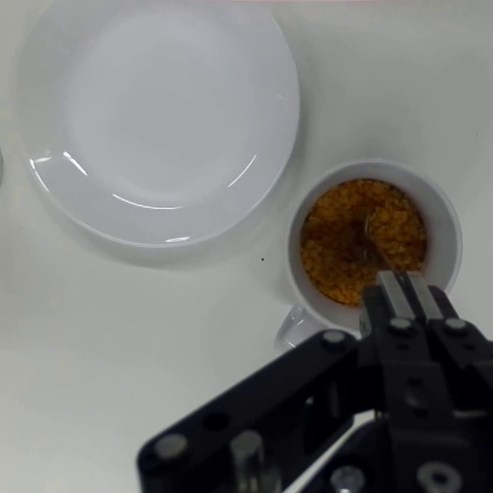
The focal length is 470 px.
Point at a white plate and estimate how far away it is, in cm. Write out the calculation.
Pixel: (157, 116)
Edge pixels: (17, 133), (298, 133)
Size in pixels = 298 - 17 = 281 px
True size ≈ 18.9 cm
Distance from the camera = focal length * true size / size in pixels = 470 * 18.9 / 281 = 31.6 cm
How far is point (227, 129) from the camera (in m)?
0.322
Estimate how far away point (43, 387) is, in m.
0.336
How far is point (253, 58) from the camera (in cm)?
31.6
